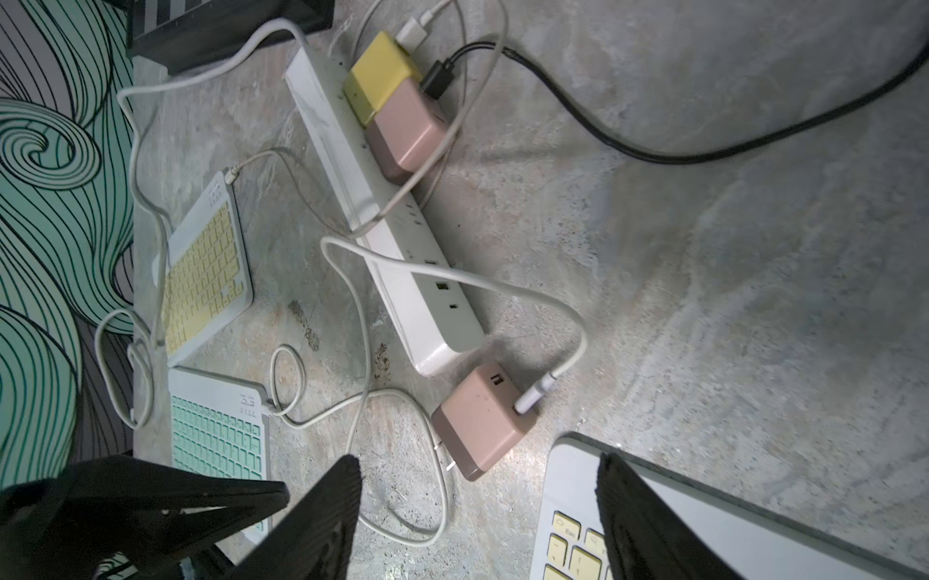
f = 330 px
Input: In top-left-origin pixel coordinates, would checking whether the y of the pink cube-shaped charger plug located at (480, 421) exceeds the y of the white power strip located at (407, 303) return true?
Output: yes
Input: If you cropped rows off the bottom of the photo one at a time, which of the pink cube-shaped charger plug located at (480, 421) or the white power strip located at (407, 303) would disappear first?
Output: the pink cube-shaped charger plug
